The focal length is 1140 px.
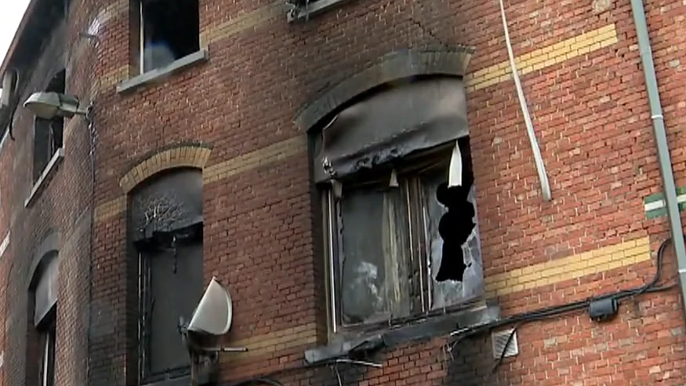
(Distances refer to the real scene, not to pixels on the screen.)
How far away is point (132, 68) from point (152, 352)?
3.49 metres

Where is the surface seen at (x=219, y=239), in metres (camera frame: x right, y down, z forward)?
(-1.25, 0.47, 11.53)

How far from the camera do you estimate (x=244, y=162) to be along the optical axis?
11.7 meters

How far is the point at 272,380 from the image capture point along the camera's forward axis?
10.6m

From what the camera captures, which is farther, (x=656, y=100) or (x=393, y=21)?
(x=393, y=21)

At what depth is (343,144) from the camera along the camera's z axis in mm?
11134

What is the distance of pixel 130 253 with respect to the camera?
12.5 metres

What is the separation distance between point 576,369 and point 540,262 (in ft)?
3.13

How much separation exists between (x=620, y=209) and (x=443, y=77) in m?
2.27

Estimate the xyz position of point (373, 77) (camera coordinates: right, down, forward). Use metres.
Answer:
(0.28, -1.09, 10.97)

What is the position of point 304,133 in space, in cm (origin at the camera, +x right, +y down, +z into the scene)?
(-38, -58, 1130)

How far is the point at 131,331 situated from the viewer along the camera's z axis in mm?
12137

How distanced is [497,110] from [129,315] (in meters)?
4.60

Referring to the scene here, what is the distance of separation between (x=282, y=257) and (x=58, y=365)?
386 centimetres

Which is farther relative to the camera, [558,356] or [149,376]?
[149,376]

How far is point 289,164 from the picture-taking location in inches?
447

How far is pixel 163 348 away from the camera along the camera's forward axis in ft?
39.6

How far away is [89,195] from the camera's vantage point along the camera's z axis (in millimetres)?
13096

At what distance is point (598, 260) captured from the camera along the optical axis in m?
9.26

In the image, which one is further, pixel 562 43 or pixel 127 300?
pixel 127 300

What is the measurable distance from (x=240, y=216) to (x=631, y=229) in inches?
156
